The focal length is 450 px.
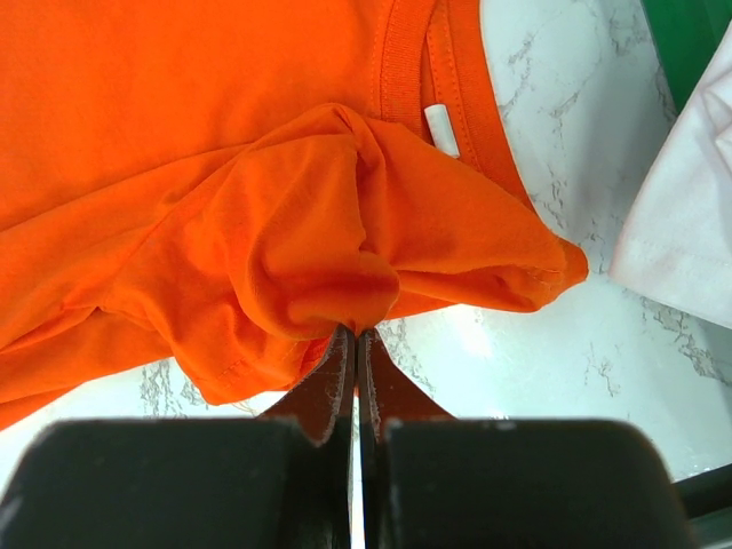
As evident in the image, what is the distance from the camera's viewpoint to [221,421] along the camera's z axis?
34mm

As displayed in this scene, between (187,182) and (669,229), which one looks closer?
(669,229)

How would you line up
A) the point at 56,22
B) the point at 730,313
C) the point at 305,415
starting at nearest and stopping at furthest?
1. the point at 305,415
2. the point at 730,313
3. the point at 56,22

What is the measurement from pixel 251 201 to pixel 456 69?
0.379ft

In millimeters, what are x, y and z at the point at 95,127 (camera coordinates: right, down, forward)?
(-133, -73, 219)

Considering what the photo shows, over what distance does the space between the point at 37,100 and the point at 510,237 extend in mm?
236

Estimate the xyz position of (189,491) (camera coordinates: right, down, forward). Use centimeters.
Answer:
(-1.2, 1.5, 3.1)

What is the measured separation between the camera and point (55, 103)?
0.718ft

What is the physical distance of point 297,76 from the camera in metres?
0.21

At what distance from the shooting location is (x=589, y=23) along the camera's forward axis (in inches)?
8.30

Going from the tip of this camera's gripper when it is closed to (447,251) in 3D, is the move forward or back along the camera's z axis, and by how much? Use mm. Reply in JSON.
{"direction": "forward", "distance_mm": 41}

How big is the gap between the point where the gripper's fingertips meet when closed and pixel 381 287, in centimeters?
2.8

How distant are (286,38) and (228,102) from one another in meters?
0.04

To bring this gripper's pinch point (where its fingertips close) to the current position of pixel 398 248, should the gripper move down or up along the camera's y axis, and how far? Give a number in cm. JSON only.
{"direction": "up", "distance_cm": 3.2}

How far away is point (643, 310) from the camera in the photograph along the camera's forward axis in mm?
224

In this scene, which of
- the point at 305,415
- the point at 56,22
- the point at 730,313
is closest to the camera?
the point at 305,415

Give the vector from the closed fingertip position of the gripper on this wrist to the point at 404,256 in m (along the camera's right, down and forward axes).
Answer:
(0.020, -0.029, 0.046)

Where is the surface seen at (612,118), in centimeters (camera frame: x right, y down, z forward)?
(12.1, -7.6, 21.5)

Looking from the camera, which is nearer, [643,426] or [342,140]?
[342,140]

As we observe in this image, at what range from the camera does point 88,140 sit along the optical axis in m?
0.22

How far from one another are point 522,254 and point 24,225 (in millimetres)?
233

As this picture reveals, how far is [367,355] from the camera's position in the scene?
11.5 centimetres

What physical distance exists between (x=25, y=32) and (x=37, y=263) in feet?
0.37

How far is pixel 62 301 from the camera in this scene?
21.4 centimetres

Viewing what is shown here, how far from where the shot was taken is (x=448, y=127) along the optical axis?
21.2 cm

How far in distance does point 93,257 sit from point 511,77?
22.0 cm

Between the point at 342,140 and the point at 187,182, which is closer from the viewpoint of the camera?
the point at 342,140
